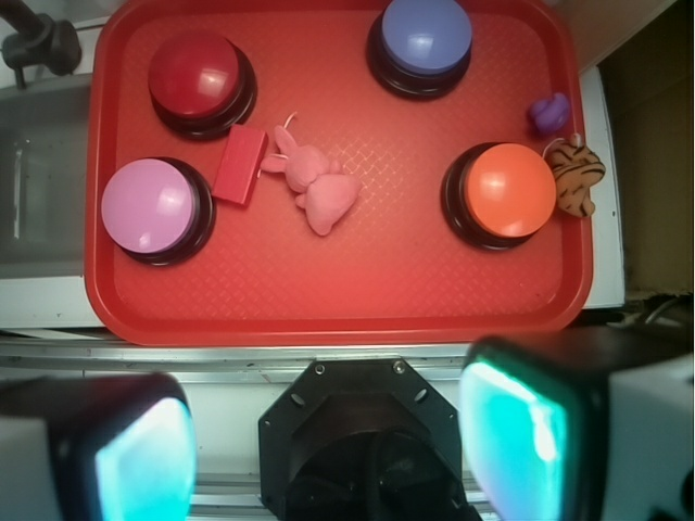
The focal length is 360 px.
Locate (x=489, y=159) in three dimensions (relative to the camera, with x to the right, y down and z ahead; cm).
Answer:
(11.9, -8.0, 26.3)

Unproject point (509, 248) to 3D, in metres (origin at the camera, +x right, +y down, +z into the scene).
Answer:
(0.145, -0.014, 0.285)

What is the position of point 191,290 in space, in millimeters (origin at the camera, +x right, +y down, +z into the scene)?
(-111, 20, 287)

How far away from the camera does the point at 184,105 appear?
259mm

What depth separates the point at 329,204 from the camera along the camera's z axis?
0.845ft

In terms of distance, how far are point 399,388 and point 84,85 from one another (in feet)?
1.238

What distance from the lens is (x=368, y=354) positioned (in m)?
0.283

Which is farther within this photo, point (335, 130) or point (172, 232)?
point (335, 130)

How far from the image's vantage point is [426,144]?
29.4 cm

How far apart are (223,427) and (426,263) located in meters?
0.210

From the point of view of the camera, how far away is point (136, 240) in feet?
0.837

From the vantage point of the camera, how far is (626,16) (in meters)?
0.229

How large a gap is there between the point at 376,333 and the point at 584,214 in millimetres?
189

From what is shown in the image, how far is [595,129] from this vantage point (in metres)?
0.299

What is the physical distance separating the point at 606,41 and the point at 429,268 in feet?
0.765

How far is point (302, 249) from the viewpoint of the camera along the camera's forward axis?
0.289 m

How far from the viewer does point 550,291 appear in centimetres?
29.2

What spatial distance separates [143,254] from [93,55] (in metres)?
0.197

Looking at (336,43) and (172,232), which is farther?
(336,43)

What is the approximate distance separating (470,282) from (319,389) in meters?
0.148
